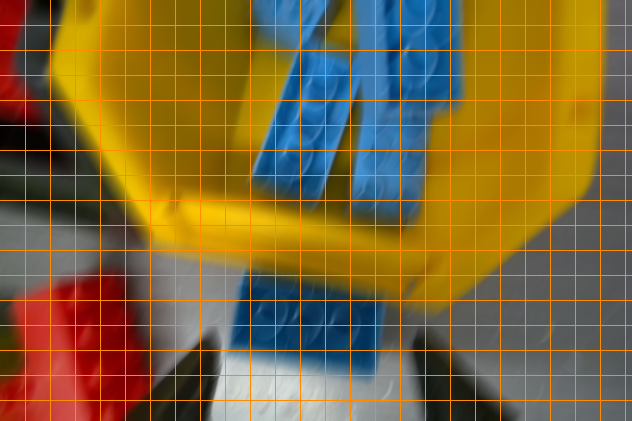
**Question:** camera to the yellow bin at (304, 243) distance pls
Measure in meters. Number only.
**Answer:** 0.090

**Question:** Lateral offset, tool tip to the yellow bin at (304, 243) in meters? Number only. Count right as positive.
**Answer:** -0.004

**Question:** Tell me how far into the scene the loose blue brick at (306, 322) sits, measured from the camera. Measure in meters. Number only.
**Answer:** 0.109

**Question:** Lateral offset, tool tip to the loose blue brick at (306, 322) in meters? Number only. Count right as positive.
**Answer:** -0.004

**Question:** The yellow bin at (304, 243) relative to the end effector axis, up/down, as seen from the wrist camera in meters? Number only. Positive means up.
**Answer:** +0.036

